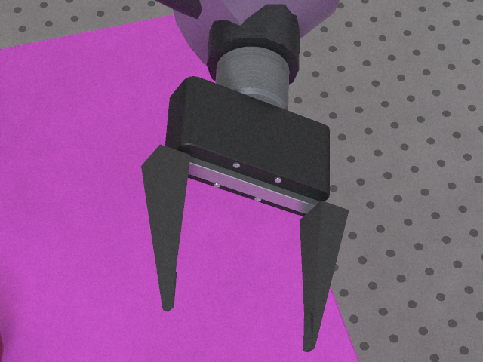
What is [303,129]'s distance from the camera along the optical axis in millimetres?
889

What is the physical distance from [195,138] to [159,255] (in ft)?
0.296

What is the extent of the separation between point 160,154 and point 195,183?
311 millimetres

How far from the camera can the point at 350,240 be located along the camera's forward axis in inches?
75.47

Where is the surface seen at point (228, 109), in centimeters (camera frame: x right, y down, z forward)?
(-0.9, -5.1, 86.2)

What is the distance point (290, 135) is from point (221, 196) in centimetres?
25.0

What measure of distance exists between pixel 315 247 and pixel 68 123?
394mm

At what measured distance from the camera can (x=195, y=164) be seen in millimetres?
839

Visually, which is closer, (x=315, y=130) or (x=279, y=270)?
(x=315, y=130)

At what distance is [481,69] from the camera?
212.4cm

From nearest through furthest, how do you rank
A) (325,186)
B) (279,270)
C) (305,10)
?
1. (325,186)
2. (305,10)
3. (279,270)

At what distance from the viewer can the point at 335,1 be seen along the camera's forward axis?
3.159 feet

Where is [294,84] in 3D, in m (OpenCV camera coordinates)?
(0.093, -0.168, 2.095)

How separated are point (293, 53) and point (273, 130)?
0.072 metres

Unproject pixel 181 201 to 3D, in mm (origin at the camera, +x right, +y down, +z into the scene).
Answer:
(-40, 14, 810)

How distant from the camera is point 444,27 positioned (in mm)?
2179

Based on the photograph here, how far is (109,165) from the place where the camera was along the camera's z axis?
1.137m

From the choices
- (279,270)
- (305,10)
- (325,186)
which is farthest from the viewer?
(279,270)

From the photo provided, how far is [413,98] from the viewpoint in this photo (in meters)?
2.084

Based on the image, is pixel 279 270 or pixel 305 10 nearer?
pixel 305 10

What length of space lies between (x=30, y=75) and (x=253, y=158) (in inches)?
16.52

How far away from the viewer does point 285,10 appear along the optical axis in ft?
3.023
